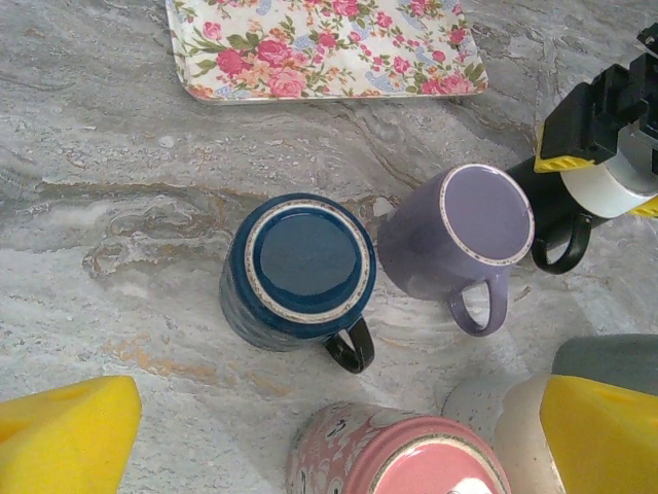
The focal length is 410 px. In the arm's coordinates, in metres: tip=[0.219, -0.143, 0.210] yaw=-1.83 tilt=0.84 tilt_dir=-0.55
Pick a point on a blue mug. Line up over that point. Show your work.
Blue mug: at (303, 268)
Spot straight below the gripper: (252, 397)
Offset right in the image ≈ 0.015 m
Offset up in the image ≈ 0.066 m
Image right, in the arm's axes = (cos(yaw), sin(yaw)) = (cos(-1.83), sin(-1.83)) = (-0.256, -0.967)
Image up, in the arm's axes = (-sin(yaw), cos(yaw)) = (0.967, -0.256)
Move = offset right · image right + offset up · image up = 0.015 · (-0.256, -0.967) + 0.066 · (0.967, -0.256) = (0.060, -0.031) m
Goal = tip + move = (0.219, -0.143) + (0.060, -0.031) = (0.279, -0.174) m
Length of the move = √(0.060² + (-0.031)²) = 0.068 m
Lined up already (within 0.02 m)? 0.068 ≥ 0.02, so no
